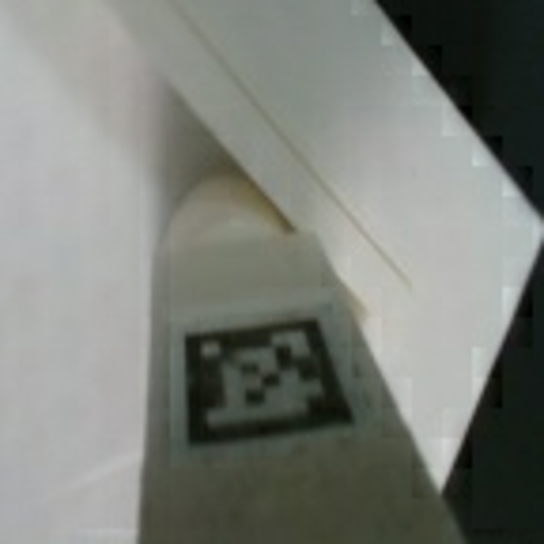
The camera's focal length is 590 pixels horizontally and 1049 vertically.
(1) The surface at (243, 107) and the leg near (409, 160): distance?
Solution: 1.3 in
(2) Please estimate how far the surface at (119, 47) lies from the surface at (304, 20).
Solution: 1.7 in
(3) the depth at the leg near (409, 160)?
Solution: 4.5 in
